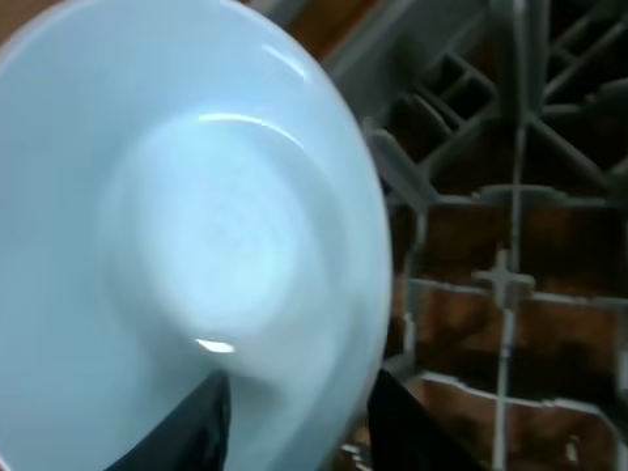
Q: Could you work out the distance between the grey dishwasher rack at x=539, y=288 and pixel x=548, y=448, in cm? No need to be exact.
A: 6 centimeters
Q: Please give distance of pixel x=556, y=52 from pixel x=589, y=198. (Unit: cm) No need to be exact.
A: 6 centimeters
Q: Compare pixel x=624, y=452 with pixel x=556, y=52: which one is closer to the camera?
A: pixel x=624, y=452
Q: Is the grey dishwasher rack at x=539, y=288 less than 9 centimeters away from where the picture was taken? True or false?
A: false
